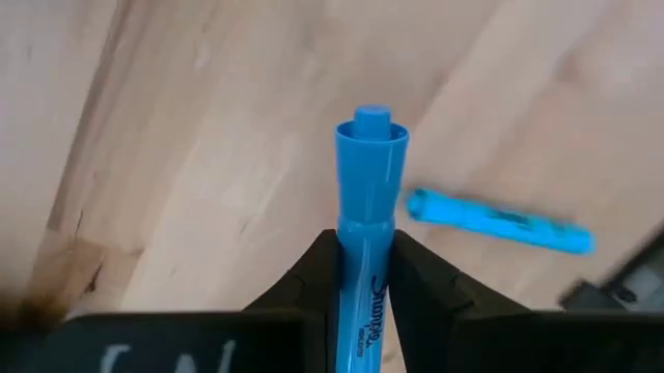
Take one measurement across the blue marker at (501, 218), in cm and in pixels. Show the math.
Physical span ≈ 1.6 cm
Endpoints: (498, 236), (504, 209)
Span in pixels = √((504 − 498)² + (236 − 209)²) = 28 px
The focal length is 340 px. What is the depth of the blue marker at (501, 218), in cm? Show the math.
Distance from the camera = focal length × physical span / span in pixels = 340 × 1.6 / 28 = 19.4 cm
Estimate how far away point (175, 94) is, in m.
0.151
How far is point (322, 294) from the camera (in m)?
0.064
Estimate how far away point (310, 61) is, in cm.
15.3
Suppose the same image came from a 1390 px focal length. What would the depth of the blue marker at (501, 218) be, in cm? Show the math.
Distance from the camera = focal length × physical span / span in pixels = 1390 × 1.6 / 28 = 79.4 cm
